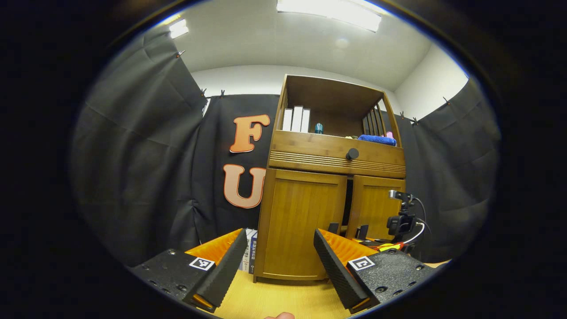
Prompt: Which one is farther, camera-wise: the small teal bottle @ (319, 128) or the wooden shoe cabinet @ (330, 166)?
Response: The small teal bottle is the more distant one.

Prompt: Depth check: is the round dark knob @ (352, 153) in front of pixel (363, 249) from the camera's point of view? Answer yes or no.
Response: No

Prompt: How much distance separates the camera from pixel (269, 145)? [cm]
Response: Maybe 88.3 centimeters.

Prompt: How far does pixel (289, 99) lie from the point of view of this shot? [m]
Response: Its depth is about 0.841 meters.

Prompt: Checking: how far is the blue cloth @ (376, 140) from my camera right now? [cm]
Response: It's about 50.1 centimeters away.

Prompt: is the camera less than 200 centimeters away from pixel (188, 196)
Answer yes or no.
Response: Yes

